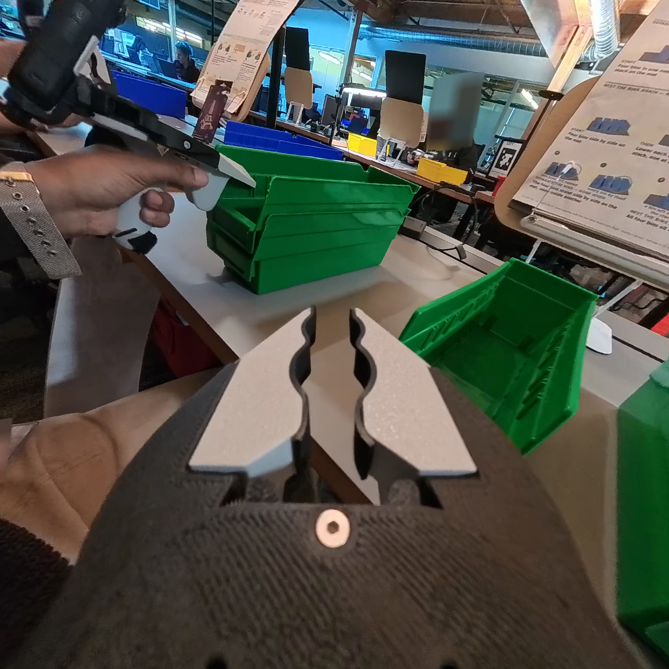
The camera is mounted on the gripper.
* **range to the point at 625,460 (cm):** 26.2
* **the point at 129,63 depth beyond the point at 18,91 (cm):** 390.4
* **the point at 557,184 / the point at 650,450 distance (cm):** 38.8
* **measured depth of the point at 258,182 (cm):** 34.5
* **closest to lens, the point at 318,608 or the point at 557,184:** point at 318,608
